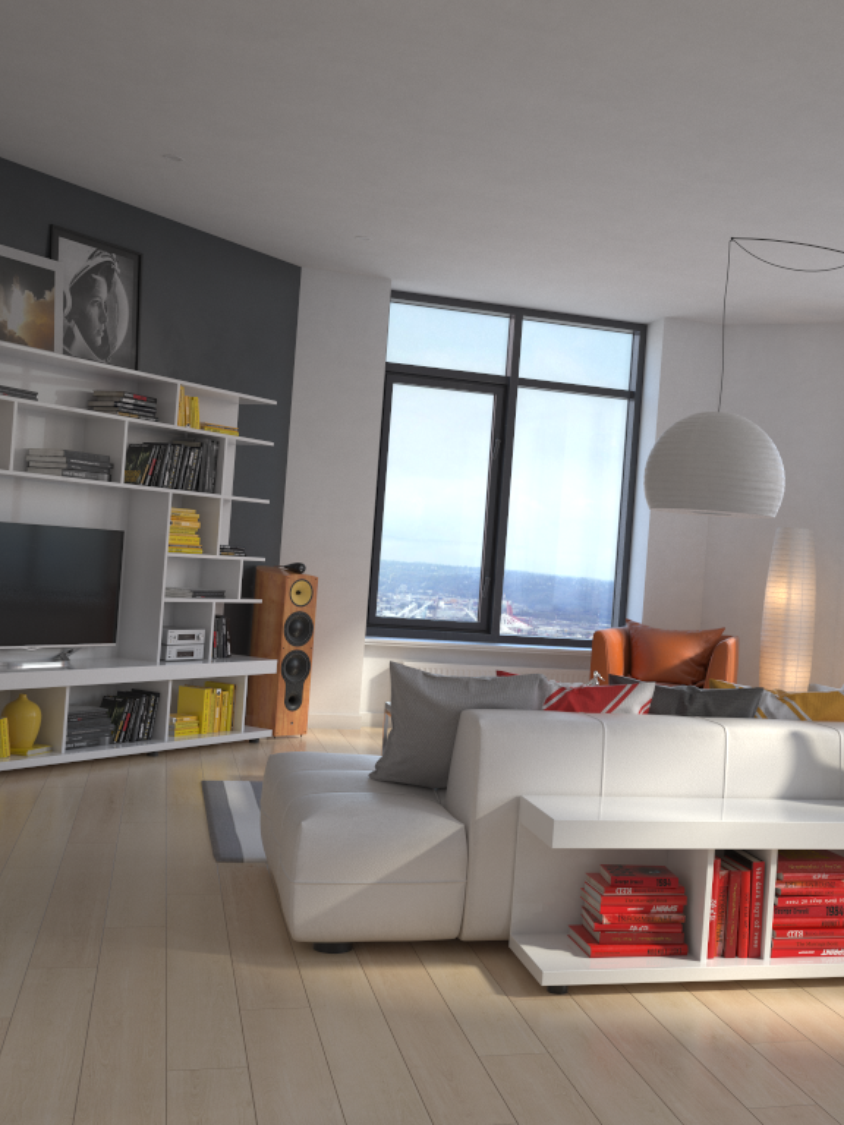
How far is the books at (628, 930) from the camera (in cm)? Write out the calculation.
Edges: (571, 925), (682, 928)
Real span ≈ 33.4 cm
Span in the image = √((682 − 571)² + (928 − 925)²) = 111 px
Focal length ≈ 1300 px
Depth = focal length × real span / span in the image = 1300 × 33.4 / 111 = 391.2 cm
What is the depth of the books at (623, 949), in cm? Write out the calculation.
Edges: (566, 933), (685, 954)
Real span ≈ 36.0 cm
Span in the image = √((685 − 566)² + (954 − 933)²) = 121 px
Depth = focal length × real span / span in the image = 1300 × 36.0 / 121 = 386.8 cm
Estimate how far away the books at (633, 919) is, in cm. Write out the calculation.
Edges: (582, 918), (683, 925)
Real span ≈ 30.3 cm
Span in the image = √((683 − 582)² + (925 − 918)²) = 101 px
Depth = focal length × real span / span in the image = 1300 × 30.3 / 101 = 390.0 cm
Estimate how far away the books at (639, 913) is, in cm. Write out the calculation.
Edges: (584, 912), (685, 917)
Real span ≈ 30.2 cm
Span in the image = √((685 − 584)² + (917 − 912)²) = 101 px
Depth = focal length × real span / span in the image = 1300 × 30.2 / 101 = 388.7 cm
